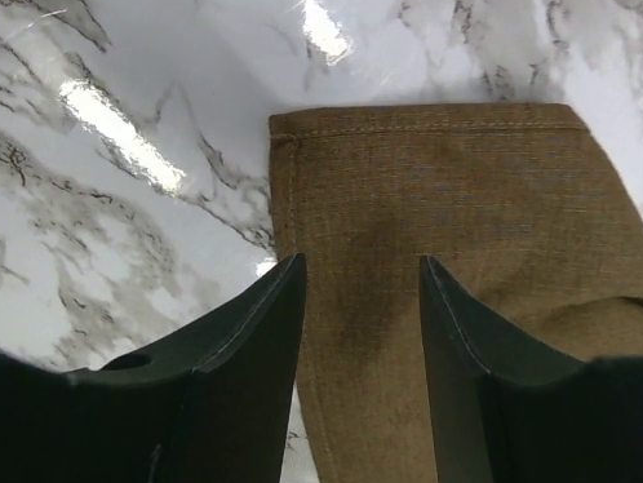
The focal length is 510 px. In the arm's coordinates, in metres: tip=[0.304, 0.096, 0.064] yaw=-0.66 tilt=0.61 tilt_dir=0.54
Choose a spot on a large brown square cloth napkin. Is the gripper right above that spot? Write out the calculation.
Large brown square cloth napkin: at (504, 191)
Going straight down, the gripper lands at: (338, 221)
Error right in the picture ≈ 0.062 m
Error up in the picture ≈ 0.010 m
Picture right, in the arm's axes = (cos(yaw), sin(yaw)) = (cos(-0.66), sin(-0.66)) = (0.790, -0.613)
Picture up, in the arm's axes = (-sin(yaw), cos(yaw)) = (0.613, 0.790)
Move = error right * picture right + error up * picture up = 0.062 * (0.790, -0.613) + 0.010 * (0.613, 0.790) = (0.055, -0.030) m
Goal = tip + move = (0.304, 0.096) + (0.055, -0.030) = (0.359, 0.066) m
Distance to move = sqrt(0.055^2 + (-0.030)^2) = 0.063 m
Lined up (within 0.02 m)? 0.063 >= 0.02, so no
